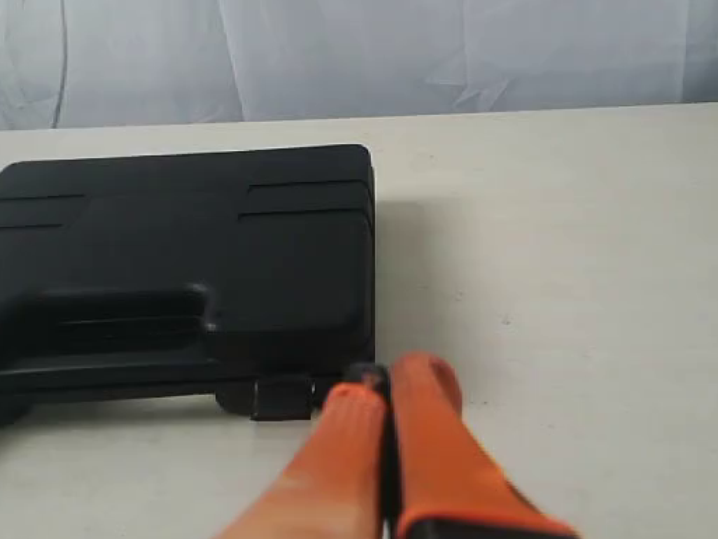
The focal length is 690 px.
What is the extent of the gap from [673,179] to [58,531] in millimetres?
476

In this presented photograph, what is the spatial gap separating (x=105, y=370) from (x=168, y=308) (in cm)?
4.3

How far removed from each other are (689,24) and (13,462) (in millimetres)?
643

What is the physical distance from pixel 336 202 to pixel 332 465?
0.356 meters

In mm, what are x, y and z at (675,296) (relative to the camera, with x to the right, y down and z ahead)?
(196, 16, 423)

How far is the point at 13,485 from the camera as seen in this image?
0.350 meters

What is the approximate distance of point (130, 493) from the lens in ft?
1.112

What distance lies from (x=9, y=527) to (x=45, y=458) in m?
0.038

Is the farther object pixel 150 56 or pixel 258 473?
pixel 150 56

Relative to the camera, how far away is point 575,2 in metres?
0.635

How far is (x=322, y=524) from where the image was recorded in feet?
0.236

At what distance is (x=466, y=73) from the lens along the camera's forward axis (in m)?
0.690

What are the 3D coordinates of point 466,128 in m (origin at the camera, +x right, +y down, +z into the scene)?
(0.102, -0.134, 0.643)

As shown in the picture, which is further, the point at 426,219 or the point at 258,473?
the point at 426,219

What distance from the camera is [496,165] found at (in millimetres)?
577

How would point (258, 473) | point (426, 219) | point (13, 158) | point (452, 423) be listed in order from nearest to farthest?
point (452, 423) → point (258, 473) → point (426, 219) → point (13, 158)

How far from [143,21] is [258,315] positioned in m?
0.486

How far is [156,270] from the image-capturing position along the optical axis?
388 mm

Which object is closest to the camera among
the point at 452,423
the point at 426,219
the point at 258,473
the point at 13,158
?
the point at 452,423

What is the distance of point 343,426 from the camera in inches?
3.68

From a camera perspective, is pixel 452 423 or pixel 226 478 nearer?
pixel 452 423

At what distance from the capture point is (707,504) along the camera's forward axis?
0.309m

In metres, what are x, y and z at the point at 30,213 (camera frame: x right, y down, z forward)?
(-0.209, -0.036, 0.452)
